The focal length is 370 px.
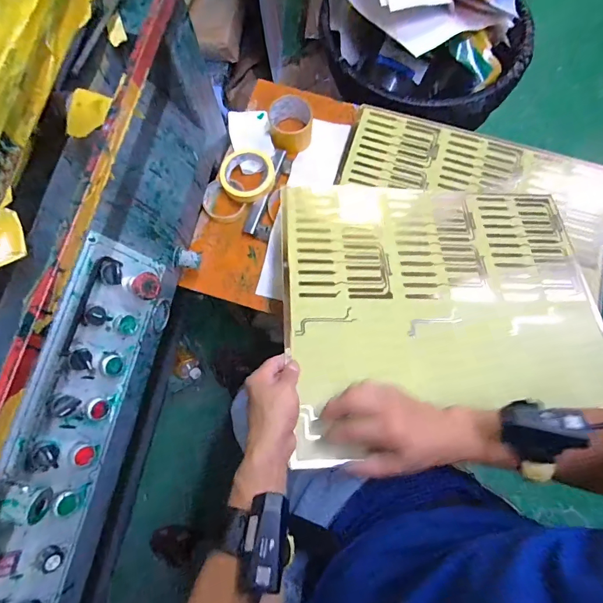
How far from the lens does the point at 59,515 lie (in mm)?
465

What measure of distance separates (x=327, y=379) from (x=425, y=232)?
30.0 cm

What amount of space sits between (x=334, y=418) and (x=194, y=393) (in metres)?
0.945

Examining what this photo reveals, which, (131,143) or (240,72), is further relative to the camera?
(240,72)

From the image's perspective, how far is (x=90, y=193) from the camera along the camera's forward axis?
1.172 feet

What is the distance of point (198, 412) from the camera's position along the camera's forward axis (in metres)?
1.269

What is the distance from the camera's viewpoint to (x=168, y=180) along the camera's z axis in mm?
584

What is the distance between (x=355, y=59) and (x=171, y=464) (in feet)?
4.313

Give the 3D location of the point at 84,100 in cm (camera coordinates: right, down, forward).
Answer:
(-22.9, -21.2, 40.4)

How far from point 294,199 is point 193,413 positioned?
3.003 feet

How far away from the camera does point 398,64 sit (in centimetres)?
88.2

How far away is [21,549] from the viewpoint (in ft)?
1.442

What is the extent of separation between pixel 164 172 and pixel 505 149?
24.47 inches

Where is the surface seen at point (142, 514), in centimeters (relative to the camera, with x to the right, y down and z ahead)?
(-48.9, 65.7, 115.2)

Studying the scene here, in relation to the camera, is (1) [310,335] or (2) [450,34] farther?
(2) [450,34]

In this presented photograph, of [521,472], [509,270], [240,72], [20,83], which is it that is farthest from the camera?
[240,72]

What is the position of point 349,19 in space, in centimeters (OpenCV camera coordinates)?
(12.1, -70.6, 94.2)

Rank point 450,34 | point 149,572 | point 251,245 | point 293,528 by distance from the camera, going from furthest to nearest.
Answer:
point 149,572 → point 450,34 → point 251,245 → point 293,528

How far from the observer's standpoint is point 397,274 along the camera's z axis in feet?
1.863

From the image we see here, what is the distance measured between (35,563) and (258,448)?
0.327 metres

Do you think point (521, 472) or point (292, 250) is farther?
point (292, 250)

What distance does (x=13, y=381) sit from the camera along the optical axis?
0.312 metres

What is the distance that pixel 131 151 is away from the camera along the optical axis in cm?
52.6
